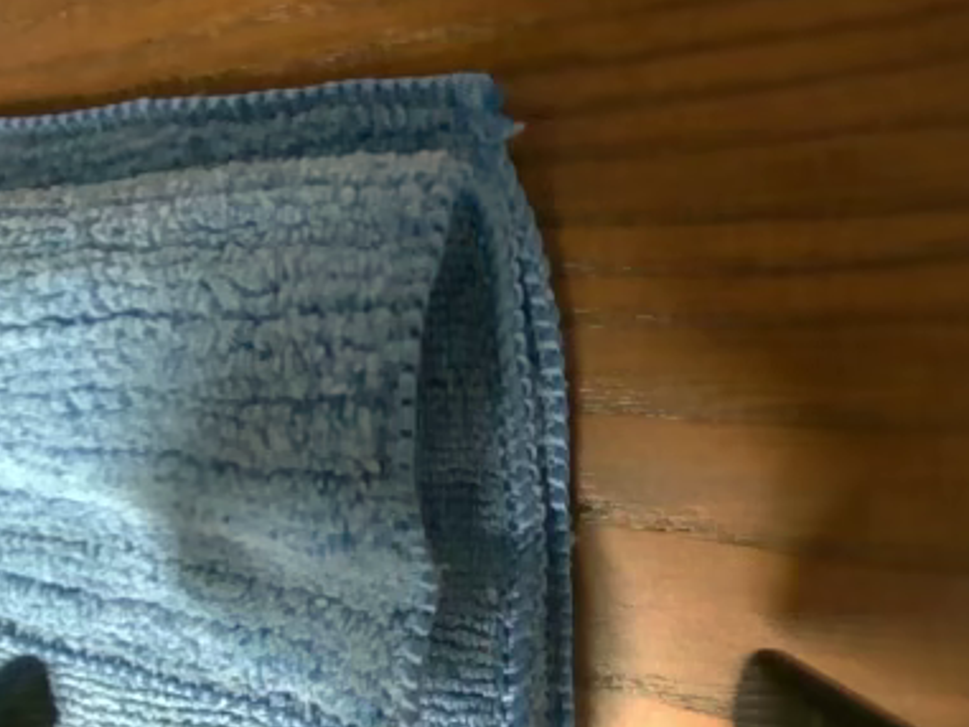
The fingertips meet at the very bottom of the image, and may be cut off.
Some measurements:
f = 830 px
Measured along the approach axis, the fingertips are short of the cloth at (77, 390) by 3.0 cm.
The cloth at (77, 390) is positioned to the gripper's left.
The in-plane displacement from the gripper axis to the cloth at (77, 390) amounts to 4.1 cm left and 2.8 cm up.
